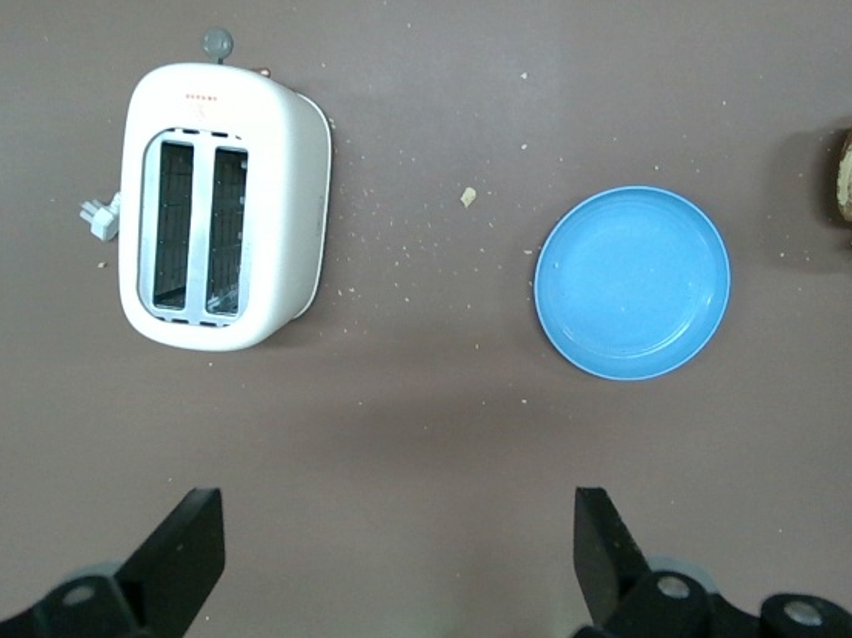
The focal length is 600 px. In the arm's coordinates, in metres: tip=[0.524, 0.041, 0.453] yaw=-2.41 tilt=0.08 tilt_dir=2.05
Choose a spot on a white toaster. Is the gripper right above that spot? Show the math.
White toaster: pixel (223, 228)
Where the gripper would land: (437, 262)
Gap right in the picture ≈ -0.169 m
Gap up in the picture ≈ 0.050 m
Picture right, in the arm's axes = (cos(yaw), sin(yaw)) = (cos(-2.41), sin(-2.41)) = (-0.744, -0.668)
Picture up, in the arm's axes = (-sin(yaw), cos(yaw)) = (0.668, -0.744)
Move = gap right * picture right + gap up * picture up = -0.169 * (-0.744, -0.668) + 0.050 * (0.668, -0.744) = (0.159, 0.076) m
New position = tip + move = (0.524, 0.041) + (0.159, 0.076) = (0.683, 0.117) m
Length of the move = sqrt(0.159^2 + 0.076^2) = 0.176 m
Lined up (within 0.02 m)? 0.176 >= 0.02, so no
